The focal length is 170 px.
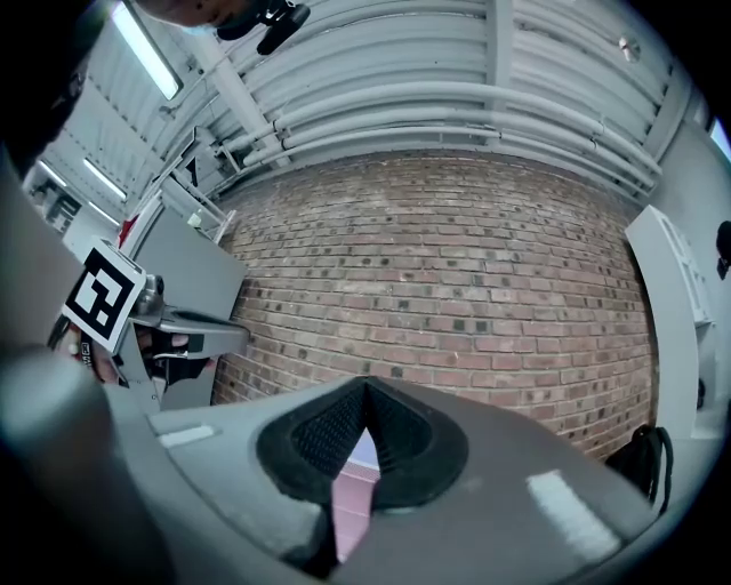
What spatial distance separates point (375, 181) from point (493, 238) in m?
0.71

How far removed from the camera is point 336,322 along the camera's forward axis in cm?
64.6

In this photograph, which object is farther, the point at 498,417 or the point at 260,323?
the point at 260,323

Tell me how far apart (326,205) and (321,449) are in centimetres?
106.2

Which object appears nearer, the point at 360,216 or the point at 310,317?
the point at 310,317

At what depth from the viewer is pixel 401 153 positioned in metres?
0.98

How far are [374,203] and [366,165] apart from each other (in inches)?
17.28

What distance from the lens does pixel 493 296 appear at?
0.54 m

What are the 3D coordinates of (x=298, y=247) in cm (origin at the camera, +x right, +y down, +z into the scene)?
(-34.3, -23.7, 84.6)

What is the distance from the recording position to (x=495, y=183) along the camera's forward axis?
0.72 meters

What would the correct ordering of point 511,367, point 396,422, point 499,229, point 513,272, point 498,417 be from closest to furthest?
point 498,417 < point 396,422 < point 511,367 < point 513,272 < point 499,229

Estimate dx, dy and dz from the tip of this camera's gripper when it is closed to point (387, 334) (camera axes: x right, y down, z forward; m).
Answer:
(0.086, 0.090, 0.479)

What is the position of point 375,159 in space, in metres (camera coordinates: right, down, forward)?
(0.071, -0.924, 1.017)

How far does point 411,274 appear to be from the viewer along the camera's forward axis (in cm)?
64.5

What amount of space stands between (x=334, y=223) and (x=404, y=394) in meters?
0.89

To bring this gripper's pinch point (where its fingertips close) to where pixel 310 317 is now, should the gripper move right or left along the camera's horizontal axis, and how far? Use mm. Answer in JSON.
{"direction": "left", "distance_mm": 216}

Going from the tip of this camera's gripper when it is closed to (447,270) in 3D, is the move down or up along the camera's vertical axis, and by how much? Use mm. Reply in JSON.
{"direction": "up", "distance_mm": 140}

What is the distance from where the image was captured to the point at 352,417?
87mm

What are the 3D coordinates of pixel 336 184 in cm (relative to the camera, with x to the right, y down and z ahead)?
(-18.2, -69.3, 98.7)

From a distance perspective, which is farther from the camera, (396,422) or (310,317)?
(310,317)

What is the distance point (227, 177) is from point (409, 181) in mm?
1832

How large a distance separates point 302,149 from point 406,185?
2.782 ft

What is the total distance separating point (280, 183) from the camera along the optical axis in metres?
1.21

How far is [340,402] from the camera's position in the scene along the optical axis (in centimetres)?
7.9

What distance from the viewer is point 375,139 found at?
104.9cm

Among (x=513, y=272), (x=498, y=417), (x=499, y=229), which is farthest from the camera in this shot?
(x=499, y=229)

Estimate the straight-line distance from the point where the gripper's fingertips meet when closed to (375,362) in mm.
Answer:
491
